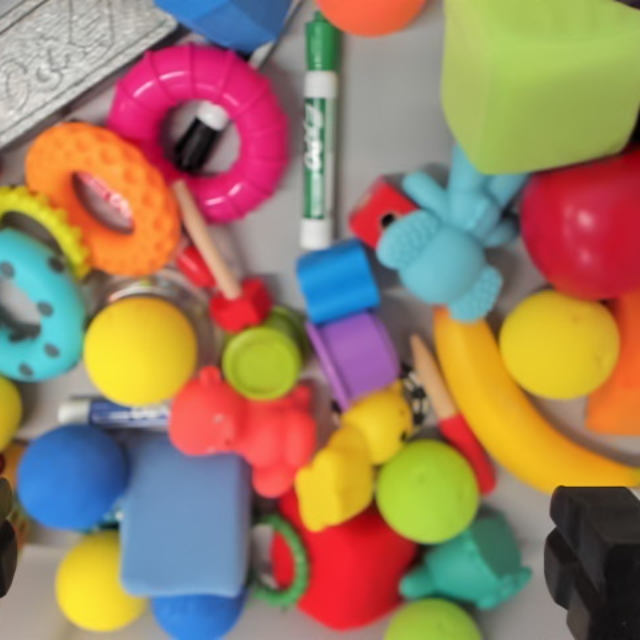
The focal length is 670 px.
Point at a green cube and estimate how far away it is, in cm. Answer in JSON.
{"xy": [548, 76], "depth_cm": 28.5}
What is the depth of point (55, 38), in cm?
34.0
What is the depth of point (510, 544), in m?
0.436
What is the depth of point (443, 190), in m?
0.363
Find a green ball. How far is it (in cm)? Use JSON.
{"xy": [427, 494], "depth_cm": 39.2}
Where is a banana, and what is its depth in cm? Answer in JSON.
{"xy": [522, 440], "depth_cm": 39.9}
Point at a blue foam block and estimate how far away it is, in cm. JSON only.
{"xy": [187, 506], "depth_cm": 41.1}
